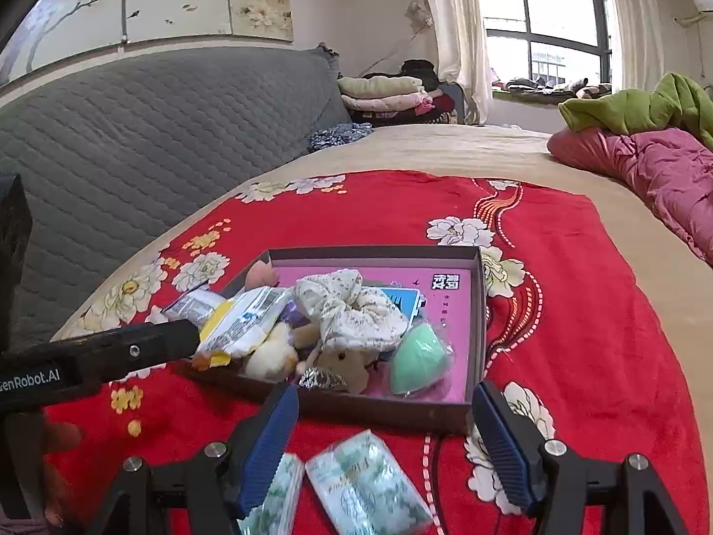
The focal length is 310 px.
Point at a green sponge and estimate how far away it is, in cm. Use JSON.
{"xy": [419, 361], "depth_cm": 21.6}
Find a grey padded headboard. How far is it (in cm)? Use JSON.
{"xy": [148, 142], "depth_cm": 54.6}
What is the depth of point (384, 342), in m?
0.199
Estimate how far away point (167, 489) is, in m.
0.056
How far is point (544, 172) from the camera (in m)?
0.724
